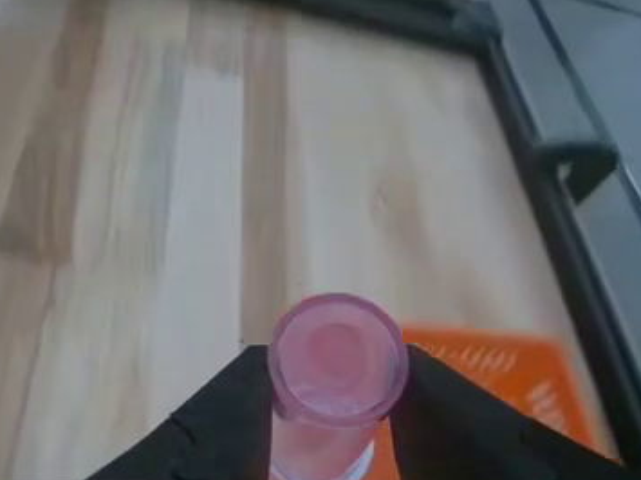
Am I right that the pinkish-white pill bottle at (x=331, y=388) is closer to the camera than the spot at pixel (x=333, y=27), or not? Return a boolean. true
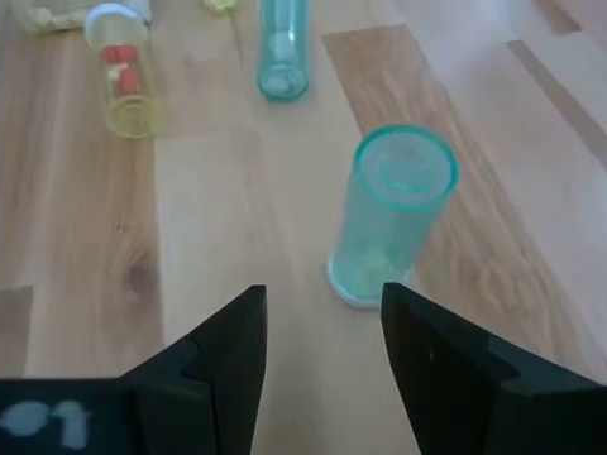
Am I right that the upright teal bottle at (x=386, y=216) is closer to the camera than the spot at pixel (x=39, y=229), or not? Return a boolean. true
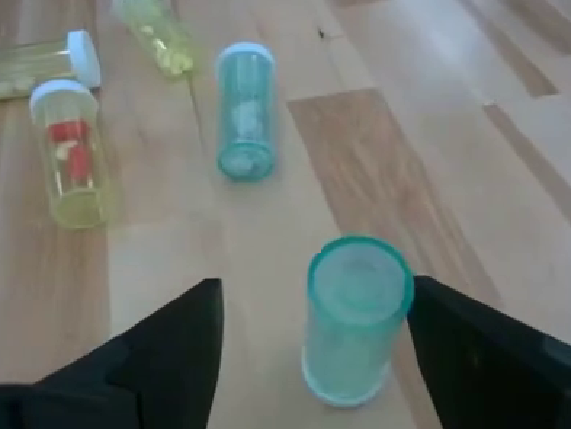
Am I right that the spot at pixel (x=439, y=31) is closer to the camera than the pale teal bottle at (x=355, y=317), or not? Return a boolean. false
